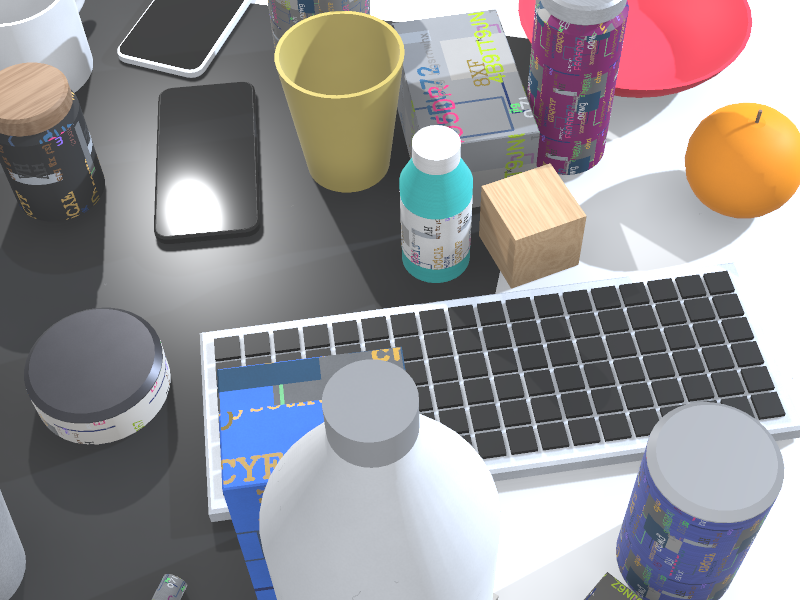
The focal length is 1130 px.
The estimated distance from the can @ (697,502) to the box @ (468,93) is 35 centimetres.
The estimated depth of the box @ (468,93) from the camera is 78 centimetres.
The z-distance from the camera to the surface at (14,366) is 73 centimetres.
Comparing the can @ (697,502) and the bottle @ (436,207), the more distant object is the bottle.
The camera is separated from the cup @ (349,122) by 75 centimetres.
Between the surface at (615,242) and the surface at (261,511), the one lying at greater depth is the surface at (615,242).
